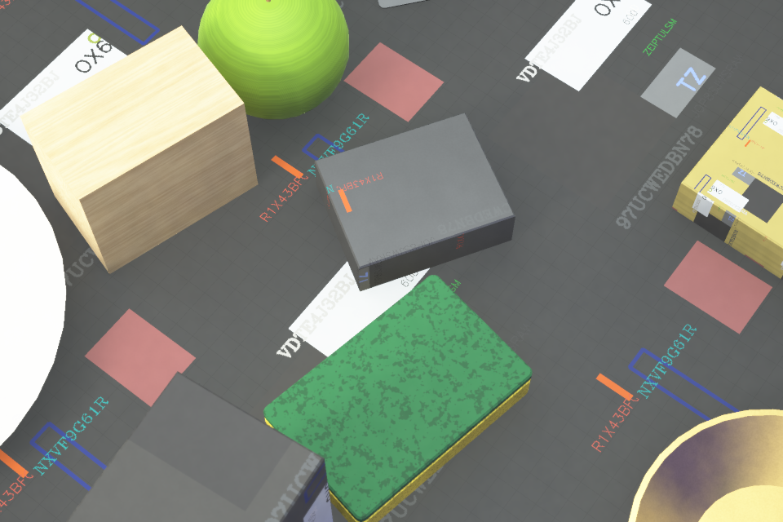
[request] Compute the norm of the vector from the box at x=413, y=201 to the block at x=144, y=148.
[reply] Roughly 5.6 inches
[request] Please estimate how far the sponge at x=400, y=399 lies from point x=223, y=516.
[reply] Roughly 7.3 inches
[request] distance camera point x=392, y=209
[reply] Roughly 27.8 inches
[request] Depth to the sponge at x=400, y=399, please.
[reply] Roughly 26.0 inches
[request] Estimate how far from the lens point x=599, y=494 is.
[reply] Roughly 26.1 inches
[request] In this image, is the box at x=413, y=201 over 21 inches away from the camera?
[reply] Yes
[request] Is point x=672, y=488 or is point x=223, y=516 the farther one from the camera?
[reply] Point x=672, y=488
